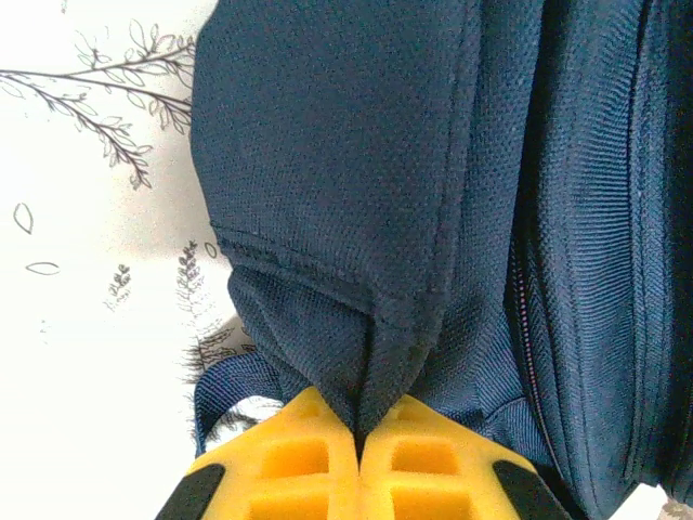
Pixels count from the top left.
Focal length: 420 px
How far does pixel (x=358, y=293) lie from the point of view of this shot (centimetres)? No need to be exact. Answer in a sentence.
The depth is 7 centimeters.
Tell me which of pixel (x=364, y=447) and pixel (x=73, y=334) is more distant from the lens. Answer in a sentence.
Pixel (x=73, y=334) is the more distant one.
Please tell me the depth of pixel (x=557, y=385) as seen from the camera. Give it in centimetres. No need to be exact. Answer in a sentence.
The camera is 12 centimeters from pixel (x=557, y=385).
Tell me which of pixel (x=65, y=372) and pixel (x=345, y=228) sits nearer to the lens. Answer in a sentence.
It looks like pixel (x=345, y=228) is nearer.
